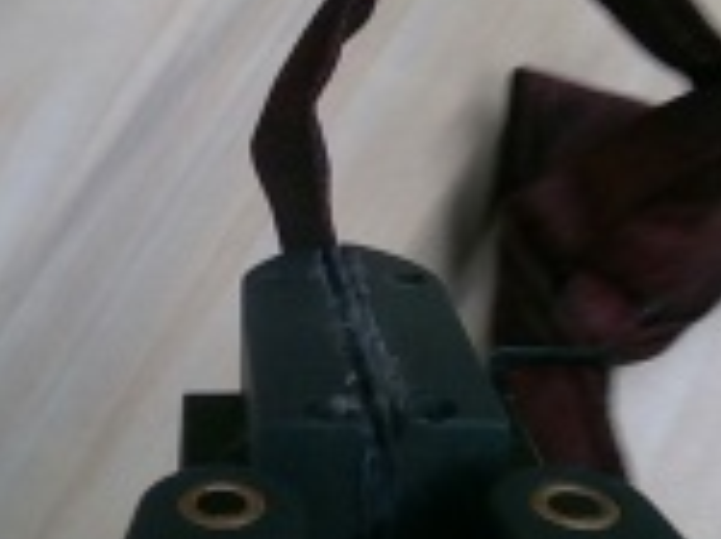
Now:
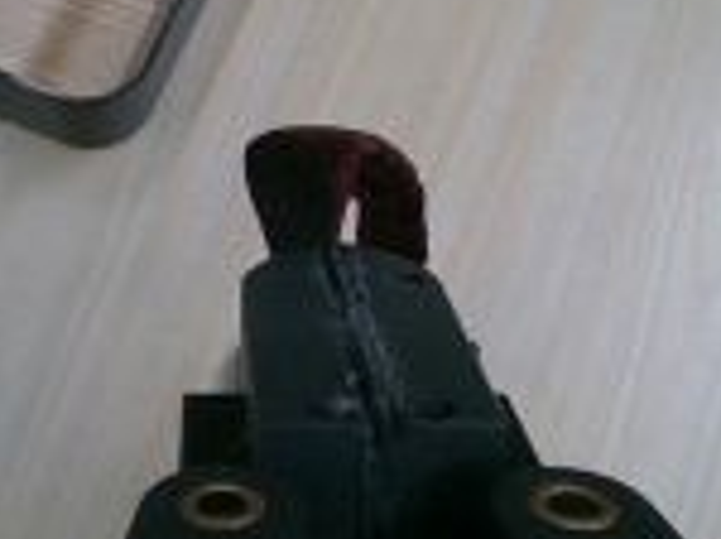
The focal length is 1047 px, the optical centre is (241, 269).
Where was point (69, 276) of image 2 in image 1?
[149, 14]
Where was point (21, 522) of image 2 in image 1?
[32, 313]
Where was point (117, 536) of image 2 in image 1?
[161, 356]
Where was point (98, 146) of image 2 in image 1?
out of view
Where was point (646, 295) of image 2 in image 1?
out of view
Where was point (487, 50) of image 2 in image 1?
out of view
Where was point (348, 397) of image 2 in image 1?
on the gripper
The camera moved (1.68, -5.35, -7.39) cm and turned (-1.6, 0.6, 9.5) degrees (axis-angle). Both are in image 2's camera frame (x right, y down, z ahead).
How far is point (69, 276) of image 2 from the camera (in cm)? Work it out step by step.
Match in image 1: (149, 14)
Lens distortion: small
Corrected for the turn = (149, 14) rotated by (1.6, -0.6, -9.5) degrees = (94, 2)
Shift in y = 2 − 276 = -274 px
Pixels from centre = 2 − 269 = -267 px
Depth = (focal length × move down − pixels from centre × move ahead) ÷ shift = (1047 × (-5.35) − (-267) × (-7.39)) ÷ (-274) = (-5601.45 − 1973.13) ÷ (-274) = -7574.58 ÷ (-274) = 27.6 cm
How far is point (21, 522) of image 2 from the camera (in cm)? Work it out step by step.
Match in image 1: (32, 313)
Lens distortion: small
Corrected for the turn = (32, 313) rotated by (1.6, -0.6, -9.5) degrees = (29, 319)
Shift in y = 319 − 522 = -203 px
Pixels from centre = 319 − 269 = 50 px
Depth = (focal length × move down − pixels from centre × move ahead) ÷ shift = (1047 × (-5.35) − 50 × (-7.39)) ÷ (-203) = (-5601.45 − (-369.5)) ÷ (-203) = -5231.95 ÷ (-203) = 25.8 cm
